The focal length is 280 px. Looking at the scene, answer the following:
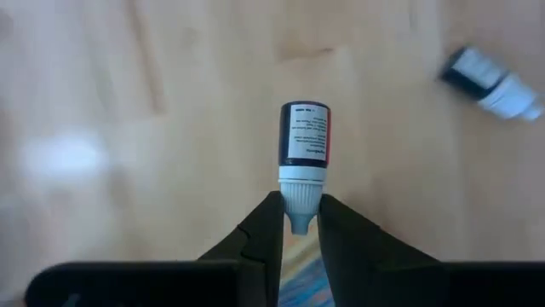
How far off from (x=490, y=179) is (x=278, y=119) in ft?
0.405

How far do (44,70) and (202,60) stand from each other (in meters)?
0.137

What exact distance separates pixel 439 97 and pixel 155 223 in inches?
8.26

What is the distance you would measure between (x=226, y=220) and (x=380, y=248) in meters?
0.146

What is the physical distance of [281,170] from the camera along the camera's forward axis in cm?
10.1

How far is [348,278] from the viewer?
72 millimetres

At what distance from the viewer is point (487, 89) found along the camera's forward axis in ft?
0.420

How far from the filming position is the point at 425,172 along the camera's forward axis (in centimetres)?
15.7

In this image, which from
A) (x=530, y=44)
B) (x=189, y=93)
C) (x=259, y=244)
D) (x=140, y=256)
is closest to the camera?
(x=259, y=244)

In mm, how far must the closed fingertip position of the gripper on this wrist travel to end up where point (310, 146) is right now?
26

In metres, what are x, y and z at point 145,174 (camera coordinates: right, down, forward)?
(-0.097, 0.014, 0.206)

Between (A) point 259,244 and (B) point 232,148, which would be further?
(B) point 232,148

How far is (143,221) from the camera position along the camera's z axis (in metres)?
0.214

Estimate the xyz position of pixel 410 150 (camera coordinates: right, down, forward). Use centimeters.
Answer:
(7.7, -0.3, 15.7)

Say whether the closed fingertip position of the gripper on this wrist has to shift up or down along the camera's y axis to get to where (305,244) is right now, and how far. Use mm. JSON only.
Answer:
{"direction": "down", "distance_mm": 40}

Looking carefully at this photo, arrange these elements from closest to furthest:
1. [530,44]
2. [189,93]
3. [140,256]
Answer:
[530,44] < [189,93] < [140,256]

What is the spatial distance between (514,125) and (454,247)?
0.074 meters

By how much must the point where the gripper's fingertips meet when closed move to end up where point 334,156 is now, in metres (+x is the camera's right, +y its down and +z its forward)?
(0.026, -0.019, 0.059)

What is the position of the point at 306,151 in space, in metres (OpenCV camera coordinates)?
(0.011, -0.002, 0.096)

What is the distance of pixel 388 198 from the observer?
16.5 centimetres

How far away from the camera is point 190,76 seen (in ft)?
0.604

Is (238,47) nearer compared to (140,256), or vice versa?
(238,47)

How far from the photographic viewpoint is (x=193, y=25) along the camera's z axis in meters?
0.178

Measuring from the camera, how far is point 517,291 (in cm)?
3.6

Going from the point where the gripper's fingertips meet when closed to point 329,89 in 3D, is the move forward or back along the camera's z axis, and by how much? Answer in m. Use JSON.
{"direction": "forward", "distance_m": 0.053}

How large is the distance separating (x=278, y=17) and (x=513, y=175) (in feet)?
0.516

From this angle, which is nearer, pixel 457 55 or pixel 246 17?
pixel 457 55
